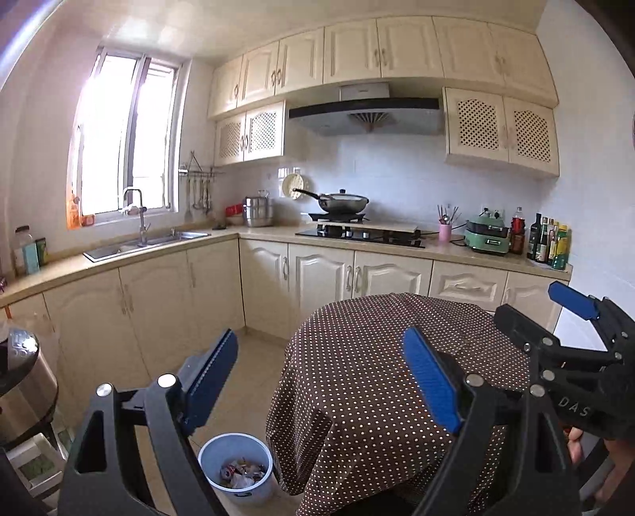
The camera's distance to the bucket at (206, 456) comes out to 565 mm.
By my estimate, the table at (357, 376) is 396 mm from the camera.
Of the two, the spot at (141, 348) and the spot at (241, 127), the one nearest the camera is the spot at (141, 348).
Along the camera's viewing axis, the spot at (249, 156) is 1720 mm out.
The bucket at (206, 456) and the table at (357, 376) sit about 647 mm from each other.
Relative to the camera, the spot at (493, 127) sits at a depth of 962 mm.
Comparing how far the spot at (422, 172) and the spot at (504, 257) are from the camera, the nearer is the spot at (504, 257).
The camera's distance to the spot at (110, 294) comes out to 809 mm.
